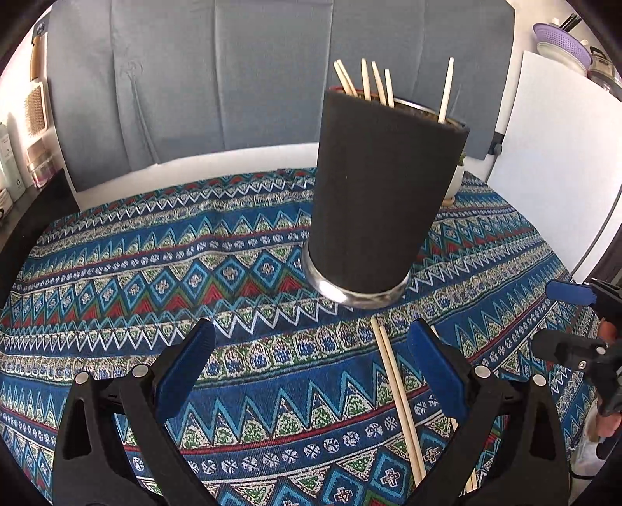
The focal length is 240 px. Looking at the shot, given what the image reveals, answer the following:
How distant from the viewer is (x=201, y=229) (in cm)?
25.9

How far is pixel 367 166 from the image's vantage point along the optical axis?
132 mm

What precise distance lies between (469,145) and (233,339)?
0.767m

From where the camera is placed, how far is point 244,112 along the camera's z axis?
1.230 ft

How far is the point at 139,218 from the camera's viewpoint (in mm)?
274

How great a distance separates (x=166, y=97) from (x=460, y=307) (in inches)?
21.09

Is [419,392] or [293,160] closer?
[419,392]

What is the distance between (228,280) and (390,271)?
145 millimetres

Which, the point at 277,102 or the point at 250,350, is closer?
the point at 250,350

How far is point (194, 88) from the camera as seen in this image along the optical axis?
0.309 metres

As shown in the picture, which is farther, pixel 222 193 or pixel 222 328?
pixel 222 193

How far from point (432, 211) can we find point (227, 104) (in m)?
0.390

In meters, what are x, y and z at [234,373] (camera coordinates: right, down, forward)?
(-0.056, 0.089, 0.157)

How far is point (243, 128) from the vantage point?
15.67 inches

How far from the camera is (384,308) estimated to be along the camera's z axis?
209 millimetres

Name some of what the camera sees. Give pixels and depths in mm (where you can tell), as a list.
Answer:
- black cylindrical holder (379,202): 144 mm
- white board (552,164)
- grey padded wall (233,78): 320 mm

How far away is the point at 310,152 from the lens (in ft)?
1.560

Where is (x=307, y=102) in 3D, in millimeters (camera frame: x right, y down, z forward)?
(-5, -288, 393)
